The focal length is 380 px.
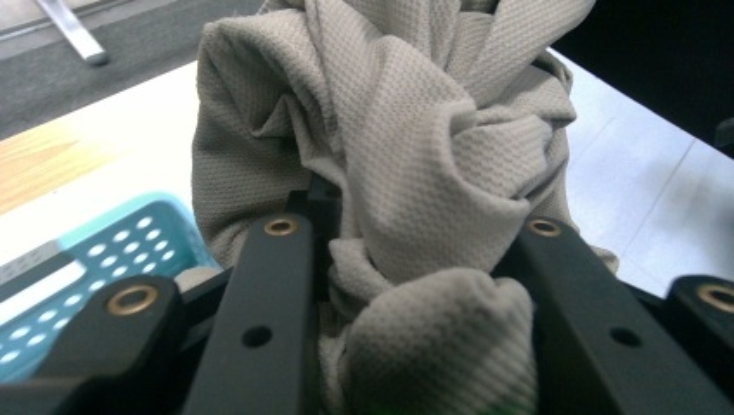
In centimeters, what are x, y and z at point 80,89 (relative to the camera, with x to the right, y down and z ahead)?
(-91.5, -38.0, 118.9)

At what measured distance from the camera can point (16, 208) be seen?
31.5 centimetres

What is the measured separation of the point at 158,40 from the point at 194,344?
1.615 m

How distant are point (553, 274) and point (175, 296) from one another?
68mm

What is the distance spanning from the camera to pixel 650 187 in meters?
0.427

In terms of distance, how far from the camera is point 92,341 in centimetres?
5.5

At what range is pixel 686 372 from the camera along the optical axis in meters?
0.050

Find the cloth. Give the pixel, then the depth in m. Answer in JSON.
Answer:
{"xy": [407, 156], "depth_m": 0.072}

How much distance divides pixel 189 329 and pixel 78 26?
5.514 feet

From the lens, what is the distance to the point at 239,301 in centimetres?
6.1

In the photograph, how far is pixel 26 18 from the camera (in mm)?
1277

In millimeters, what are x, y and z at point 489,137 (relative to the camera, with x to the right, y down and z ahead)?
(23, -14, 72)

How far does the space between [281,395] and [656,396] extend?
1.86 inches

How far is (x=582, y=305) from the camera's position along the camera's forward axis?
6.1 cm

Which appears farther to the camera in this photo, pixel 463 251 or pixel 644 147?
pixel 644 147

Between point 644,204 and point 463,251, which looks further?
point 644,204

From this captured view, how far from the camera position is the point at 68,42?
127.5 centimetres
